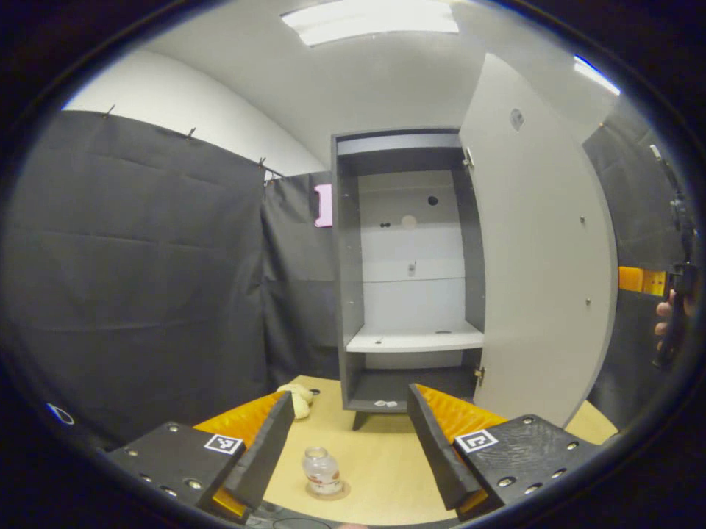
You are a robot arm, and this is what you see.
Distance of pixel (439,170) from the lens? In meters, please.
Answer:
0.812 meters
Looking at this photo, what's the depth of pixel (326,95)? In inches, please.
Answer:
64.9 inches
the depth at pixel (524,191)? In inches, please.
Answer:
11.8 inches
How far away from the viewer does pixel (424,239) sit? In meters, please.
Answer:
0.815 meters
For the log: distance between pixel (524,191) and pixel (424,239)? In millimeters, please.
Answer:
518 millimeters
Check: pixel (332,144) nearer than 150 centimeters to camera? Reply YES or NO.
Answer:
YES
